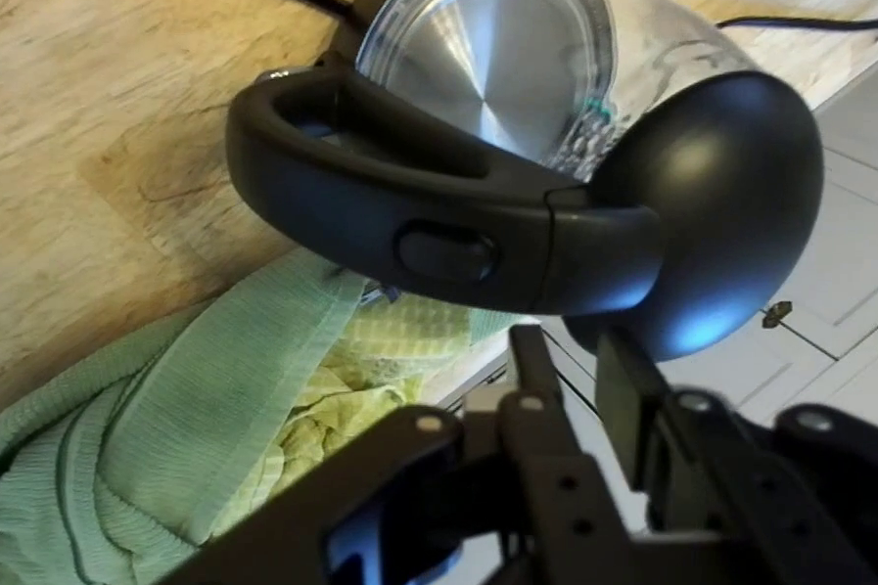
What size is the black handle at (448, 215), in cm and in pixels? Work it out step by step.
Real size ≈ 15.0 cm
Opposite edges: (230, 112), (634, 303)
Size in the image = √((634 − 230)² + (303 − 112)²) = 447 px
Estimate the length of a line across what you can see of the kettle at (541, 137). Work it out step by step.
Real size ≈ 20.9 cm
Opposite edges: (318, 63), (811, 228)
Size in the image = √((811 − 318)² + (228 − 63)²) = 520 px
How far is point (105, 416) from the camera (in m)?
0.365
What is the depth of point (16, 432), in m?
0.362
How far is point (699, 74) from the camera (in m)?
0.239
